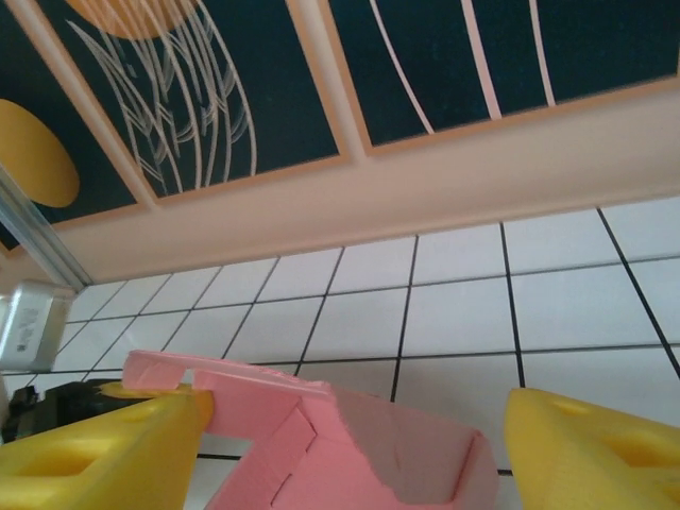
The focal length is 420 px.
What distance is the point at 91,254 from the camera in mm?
762

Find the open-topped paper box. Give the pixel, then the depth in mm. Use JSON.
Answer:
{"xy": [351, 457], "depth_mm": 296}

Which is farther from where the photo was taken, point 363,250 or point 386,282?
point 363,250

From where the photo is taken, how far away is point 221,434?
27.5cm

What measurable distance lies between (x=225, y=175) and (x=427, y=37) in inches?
12.49

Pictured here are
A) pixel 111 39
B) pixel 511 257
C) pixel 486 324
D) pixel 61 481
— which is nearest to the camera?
pixel 61 481

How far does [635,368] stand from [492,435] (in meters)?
0.113

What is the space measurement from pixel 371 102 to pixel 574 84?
210 mm

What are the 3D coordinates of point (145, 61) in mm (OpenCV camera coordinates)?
(-242, -246, 516)

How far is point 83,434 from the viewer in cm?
7.3

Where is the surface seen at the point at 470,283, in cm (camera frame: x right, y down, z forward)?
(13.2, 2.4, 42.4)

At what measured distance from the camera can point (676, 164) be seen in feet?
1.433

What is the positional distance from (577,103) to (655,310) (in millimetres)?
226

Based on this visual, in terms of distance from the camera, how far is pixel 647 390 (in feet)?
0.919

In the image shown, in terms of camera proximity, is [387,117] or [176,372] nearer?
[176,372]

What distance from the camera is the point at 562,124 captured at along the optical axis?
444mm

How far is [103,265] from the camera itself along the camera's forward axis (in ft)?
2.530

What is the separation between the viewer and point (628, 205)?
439 mm
